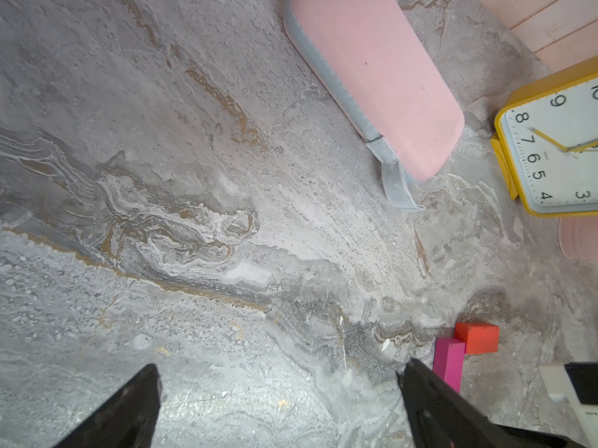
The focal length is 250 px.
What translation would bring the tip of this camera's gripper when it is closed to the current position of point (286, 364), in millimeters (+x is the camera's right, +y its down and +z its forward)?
(-5, 55, 110)

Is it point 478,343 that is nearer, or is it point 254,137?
point 254,137

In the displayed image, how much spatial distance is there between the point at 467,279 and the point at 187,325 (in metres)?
0.306

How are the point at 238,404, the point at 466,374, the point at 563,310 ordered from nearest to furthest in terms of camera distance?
the point at 238,404
the point at 466,374
the point at 563,310

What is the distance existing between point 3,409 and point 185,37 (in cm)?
23.4

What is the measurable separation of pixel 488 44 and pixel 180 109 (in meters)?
0.352

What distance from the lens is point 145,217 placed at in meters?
0.156

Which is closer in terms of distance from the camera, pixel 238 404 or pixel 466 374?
pixel 238 404

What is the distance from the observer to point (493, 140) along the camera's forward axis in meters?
0.315

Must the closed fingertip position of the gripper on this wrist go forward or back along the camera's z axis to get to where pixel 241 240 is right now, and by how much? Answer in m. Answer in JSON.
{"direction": "forward", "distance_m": 0.091}

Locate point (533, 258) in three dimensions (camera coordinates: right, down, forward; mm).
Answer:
(324, 46, 372)

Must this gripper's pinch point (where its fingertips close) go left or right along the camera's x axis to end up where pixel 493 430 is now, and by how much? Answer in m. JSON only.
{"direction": "right", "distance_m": 0.054}

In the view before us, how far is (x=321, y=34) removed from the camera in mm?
173

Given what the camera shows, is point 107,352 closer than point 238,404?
Yes

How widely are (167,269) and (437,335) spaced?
283 mm

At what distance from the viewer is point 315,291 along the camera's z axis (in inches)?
8.44

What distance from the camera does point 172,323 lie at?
6.48 inches

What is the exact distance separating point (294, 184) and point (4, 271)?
0.599 ft

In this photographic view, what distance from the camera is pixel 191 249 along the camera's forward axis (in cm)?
16.9

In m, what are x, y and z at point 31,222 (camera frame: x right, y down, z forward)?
(-0.150, -0.001, 0.131)

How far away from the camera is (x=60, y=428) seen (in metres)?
0.137

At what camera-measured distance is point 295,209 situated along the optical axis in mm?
205

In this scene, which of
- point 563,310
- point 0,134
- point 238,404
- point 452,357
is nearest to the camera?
point 0,134

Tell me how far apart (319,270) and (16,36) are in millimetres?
233

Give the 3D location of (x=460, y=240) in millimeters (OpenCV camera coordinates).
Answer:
(182, 19, 299)

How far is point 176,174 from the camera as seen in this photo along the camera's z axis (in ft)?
0.538

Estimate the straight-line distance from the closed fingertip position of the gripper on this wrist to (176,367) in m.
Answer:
0.114
